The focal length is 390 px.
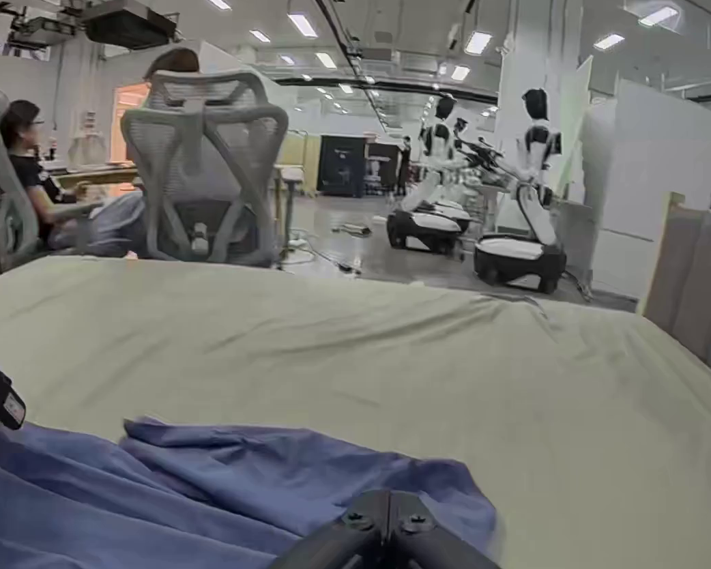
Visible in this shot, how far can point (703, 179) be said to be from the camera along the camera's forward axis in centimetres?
215.2

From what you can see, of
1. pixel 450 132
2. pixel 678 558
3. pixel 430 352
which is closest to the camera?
pixel 678 558

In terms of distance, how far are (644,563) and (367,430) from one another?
1.109 ft

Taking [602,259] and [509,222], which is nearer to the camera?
[602,259]

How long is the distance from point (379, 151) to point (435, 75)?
2156mm

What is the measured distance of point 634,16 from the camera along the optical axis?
458.7cm

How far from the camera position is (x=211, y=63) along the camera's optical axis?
6.091 m

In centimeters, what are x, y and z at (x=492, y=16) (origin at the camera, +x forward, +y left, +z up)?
(542.9, -218.9, 468.5)

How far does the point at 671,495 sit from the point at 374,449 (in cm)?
36.5

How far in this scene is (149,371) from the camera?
515mm

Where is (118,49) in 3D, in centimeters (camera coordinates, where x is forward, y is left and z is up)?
(576.5, 460.9, 456.2)

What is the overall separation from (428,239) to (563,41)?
4098 millimetres

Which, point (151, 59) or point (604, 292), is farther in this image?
point (151, 59)

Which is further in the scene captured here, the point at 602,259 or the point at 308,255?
the point at 308,255

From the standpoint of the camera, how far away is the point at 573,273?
3.008 metres

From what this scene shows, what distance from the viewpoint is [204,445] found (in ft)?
1.232

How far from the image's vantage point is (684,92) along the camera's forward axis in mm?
5431

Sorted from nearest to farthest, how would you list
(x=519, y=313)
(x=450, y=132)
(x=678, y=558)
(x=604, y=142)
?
1. (x=678, y=558)
2. (x=519, y=313)
3. (x=604, y=142)
4. (x=450, y=132)

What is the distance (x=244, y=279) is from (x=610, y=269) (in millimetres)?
2782

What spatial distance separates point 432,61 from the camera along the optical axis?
6.994m

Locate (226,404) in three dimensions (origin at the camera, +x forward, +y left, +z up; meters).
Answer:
(0.460, 0.165, -0.148)

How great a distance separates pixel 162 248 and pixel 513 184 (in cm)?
250.6

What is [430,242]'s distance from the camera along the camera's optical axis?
3.586m
